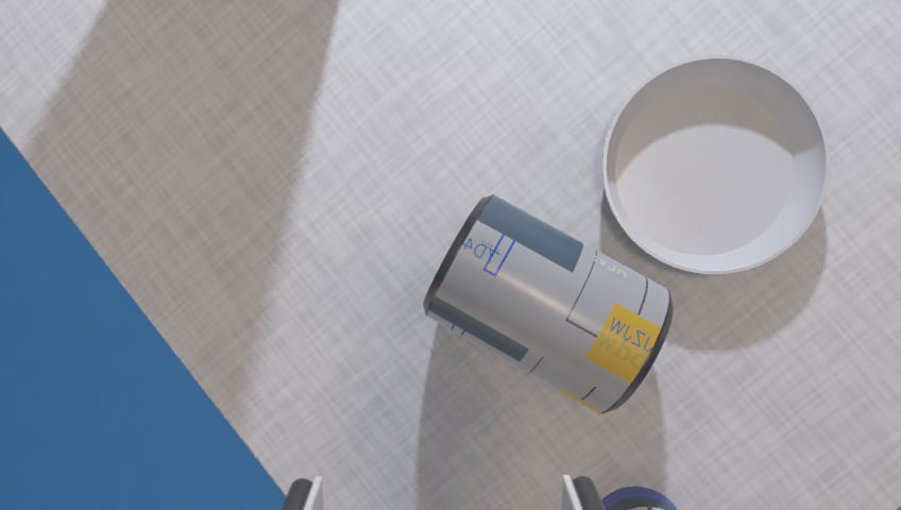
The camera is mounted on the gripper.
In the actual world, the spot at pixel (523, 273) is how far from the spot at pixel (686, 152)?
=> 13.5 centimeters
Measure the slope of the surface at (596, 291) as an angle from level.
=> 29°
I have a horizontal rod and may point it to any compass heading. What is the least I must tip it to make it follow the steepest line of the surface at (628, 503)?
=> 90°
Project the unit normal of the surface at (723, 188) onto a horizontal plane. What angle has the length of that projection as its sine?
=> 0°
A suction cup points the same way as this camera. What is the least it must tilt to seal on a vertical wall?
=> 85°
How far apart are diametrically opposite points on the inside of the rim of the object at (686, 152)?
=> 11.4 centimeters
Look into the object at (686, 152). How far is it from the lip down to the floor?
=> 2.0 centimeters
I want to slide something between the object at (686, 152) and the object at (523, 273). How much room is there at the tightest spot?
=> 1.4 centimeters
